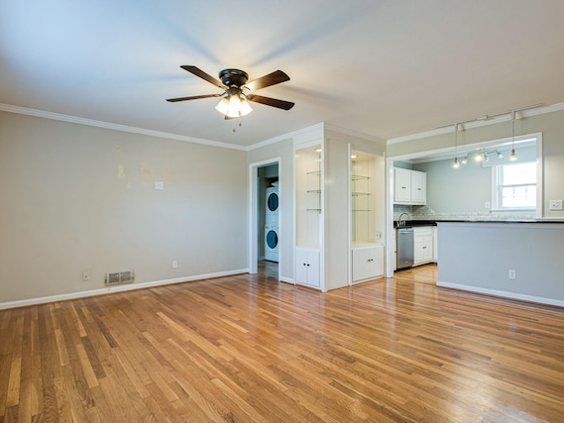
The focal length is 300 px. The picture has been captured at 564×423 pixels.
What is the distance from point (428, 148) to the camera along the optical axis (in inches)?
196

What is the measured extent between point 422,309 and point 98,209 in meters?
4.59

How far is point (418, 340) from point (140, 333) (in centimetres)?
267

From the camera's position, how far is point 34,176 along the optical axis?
3.91 meters

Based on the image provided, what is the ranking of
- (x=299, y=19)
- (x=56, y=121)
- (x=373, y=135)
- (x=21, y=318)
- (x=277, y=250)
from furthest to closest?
(x=277, y=250), (x=373, y=135), (x=56, y=121), (x=21, y=318), (x=299, y=19)

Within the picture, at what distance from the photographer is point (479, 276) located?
442 cm

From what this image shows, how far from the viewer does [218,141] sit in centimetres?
553

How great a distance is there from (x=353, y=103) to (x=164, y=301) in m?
3.55

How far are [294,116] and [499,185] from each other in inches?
194

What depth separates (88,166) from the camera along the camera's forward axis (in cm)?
430

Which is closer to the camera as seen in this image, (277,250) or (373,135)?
(373,135)

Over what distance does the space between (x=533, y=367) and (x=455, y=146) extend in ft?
10.8

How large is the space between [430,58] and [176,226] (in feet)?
14.0

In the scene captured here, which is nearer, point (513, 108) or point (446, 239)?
point (513, 108)

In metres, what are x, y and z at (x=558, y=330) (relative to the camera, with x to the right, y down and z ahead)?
(2.74, 1.18, 2.99)

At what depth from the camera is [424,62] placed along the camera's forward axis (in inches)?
105

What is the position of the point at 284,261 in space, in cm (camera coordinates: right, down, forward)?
(5, 86, 521)

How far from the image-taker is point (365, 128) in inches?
188

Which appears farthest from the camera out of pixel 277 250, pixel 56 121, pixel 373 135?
pixel 277 250

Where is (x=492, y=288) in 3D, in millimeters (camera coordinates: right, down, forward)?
(2987, 1101, 4290)

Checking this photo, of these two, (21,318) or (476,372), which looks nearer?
(476,372)

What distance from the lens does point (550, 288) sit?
3.81 metres

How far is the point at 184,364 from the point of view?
2.36m
